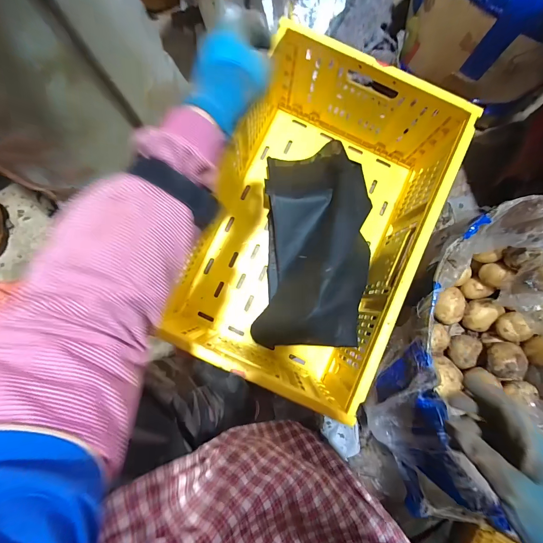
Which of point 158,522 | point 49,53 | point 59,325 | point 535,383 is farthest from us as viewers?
point 535,383

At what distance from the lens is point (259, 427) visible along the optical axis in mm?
451

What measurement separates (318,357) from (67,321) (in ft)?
1.817

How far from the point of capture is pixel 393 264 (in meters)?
0.537

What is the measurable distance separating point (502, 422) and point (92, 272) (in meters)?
0.395

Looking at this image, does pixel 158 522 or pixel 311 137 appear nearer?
pixel 158 522

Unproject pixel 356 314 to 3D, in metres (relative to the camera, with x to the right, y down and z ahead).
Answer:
(0.162, 0.081, 0.553)

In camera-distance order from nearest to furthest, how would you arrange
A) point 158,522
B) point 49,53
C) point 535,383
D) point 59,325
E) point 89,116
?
point 59,325
point 158,522
point 49,53
point 89,116
point 535,383

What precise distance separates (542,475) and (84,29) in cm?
62.0

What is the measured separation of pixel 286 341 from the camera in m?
0.526

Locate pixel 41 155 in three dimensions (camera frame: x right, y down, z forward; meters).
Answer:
(-0.306, -0.154, 0.386)

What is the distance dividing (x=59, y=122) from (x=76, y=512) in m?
0.393

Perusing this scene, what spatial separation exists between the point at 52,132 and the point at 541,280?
2.577 feet

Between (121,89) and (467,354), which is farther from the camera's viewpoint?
(467,354)

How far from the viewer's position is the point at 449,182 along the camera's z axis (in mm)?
486

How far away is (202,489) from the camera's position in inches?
11.71

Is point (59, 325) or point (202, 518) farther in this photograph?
point (202, 518)

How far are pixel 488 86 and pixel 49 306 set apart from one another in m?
0.845

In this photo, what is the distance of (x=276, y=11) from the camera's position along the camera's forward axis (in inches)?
26.20

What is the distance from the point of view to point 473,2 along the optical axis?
52.0 centimetres

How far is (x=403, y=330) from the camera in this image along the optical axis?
49.3 cm

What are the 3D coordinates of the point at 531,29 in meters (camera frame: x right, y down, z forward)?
(0.453, -0.422, 0.504)

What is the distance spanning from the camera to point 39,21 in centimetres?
27.5
